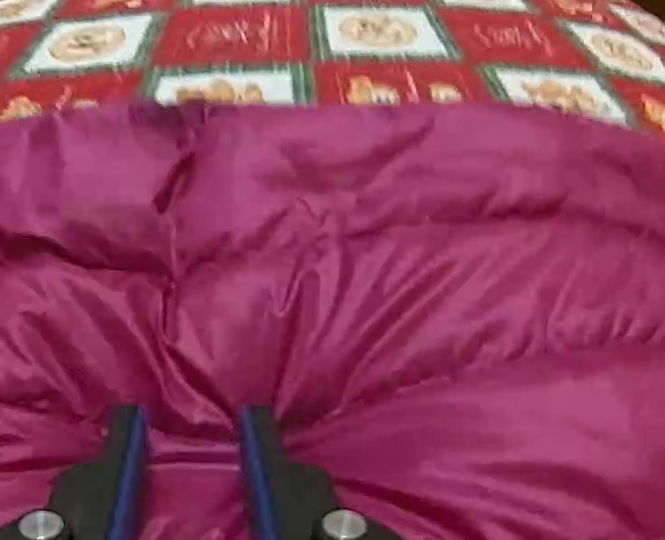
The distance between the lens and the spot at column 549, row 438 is 11.1 cm.
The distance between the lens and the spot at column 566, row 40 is 32.9 cm.
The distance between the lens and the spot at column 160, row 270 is 13.9 cm.
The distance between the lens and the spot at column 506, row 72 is 28.1 cm.
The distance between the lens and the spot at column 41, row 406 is 11.0 cm.
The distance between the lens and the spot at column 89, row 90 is 24.9 cm.
